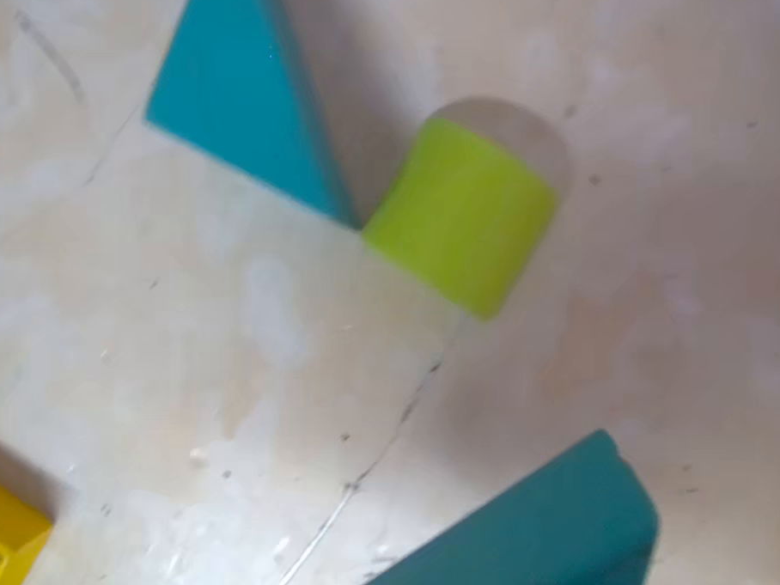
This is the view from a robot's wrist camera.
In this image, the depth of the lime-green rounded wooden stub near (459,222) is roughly twelve centimetres.
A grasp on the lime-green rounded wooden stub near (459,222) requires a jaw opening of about three centimetres.
